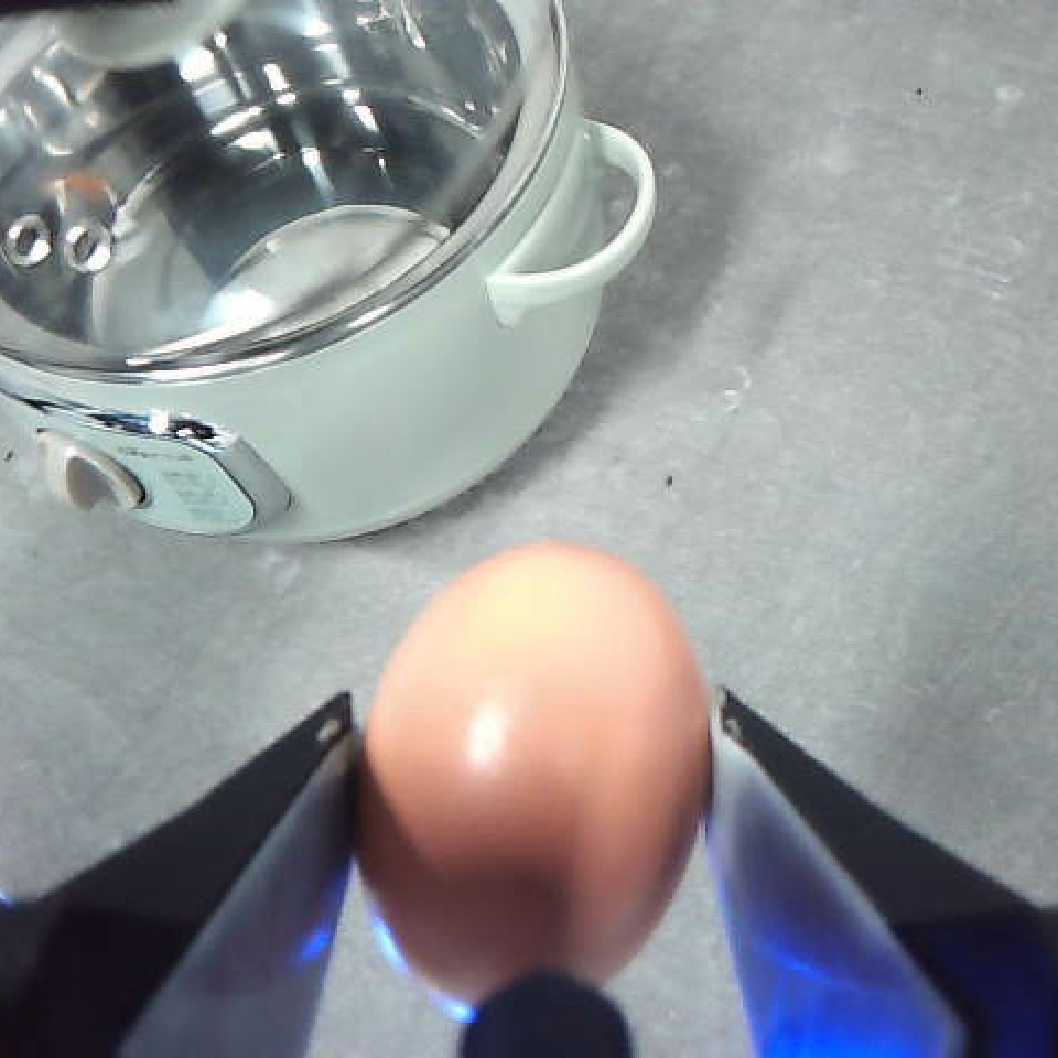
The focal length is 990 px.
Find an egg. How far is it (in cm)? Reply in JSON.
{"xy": [536, 750], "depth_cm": 10.5}
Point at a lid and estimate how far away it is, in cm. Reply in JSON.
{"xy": [212, 186], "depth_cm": 45.5}
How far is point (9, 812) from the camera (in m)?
0.38
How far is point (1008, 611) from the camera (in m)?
0.36
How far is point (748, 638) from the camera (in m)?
0.37
